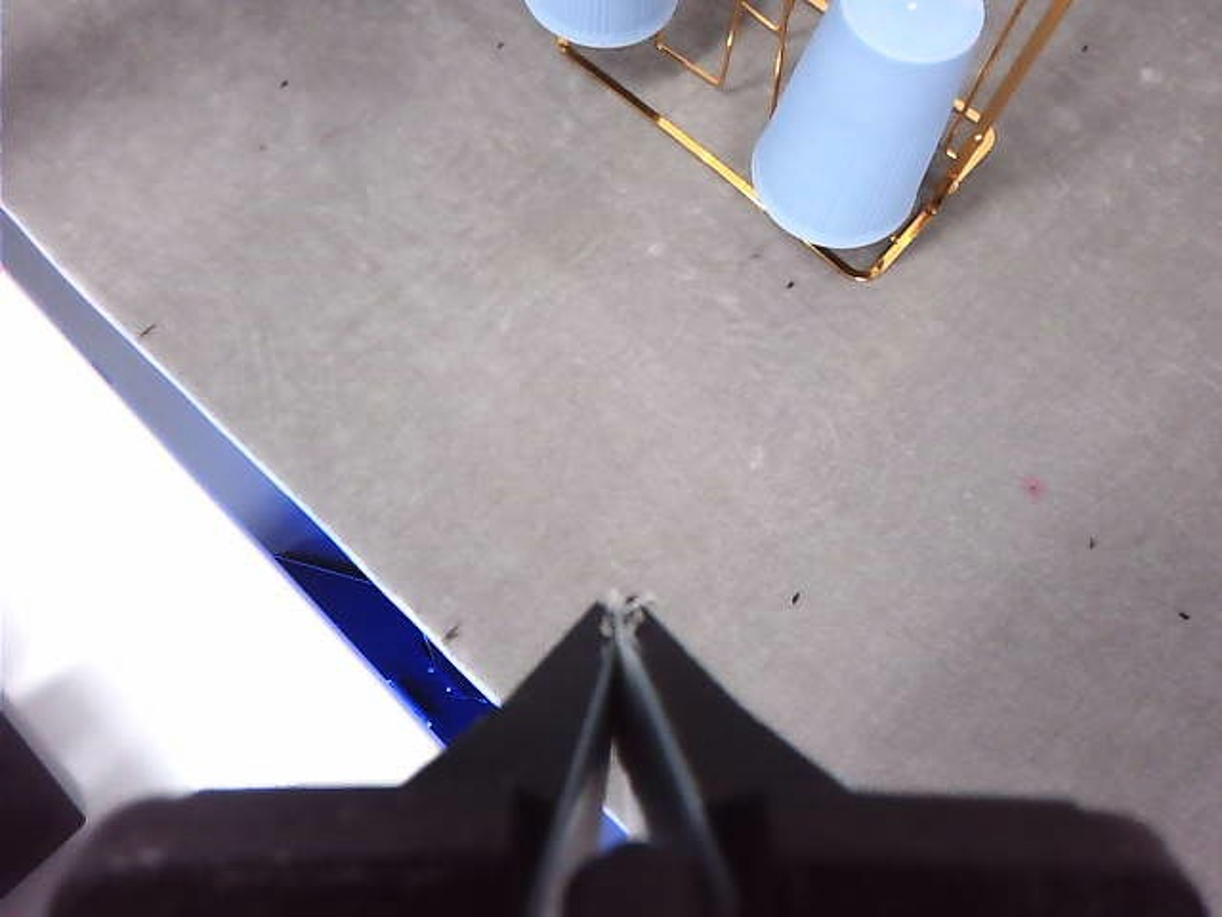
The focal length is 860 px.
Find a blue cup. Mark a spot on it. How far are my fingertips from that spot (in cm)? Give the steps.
Where the fingertips would meet: at (625, 622), depth ≈ 13.4 cm
Blue cup: at (846, 148), depth ≈ 36.3 cm
Forward = object depth − fingertip depth = 36.3 − 13.4 = 22.9 cm
Right of the fingertips ≈ 9.3 cm
Down from the fingertips ≈ -15.5 cm
Total distance = √(forward² + right² + down²) = √(22.9² + 9.3² + (-15.5)²) = 29.2 cm
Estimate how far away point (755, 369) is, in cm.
44.1
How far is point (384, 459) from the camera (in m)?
0.419
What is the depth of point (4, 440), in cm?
40.7
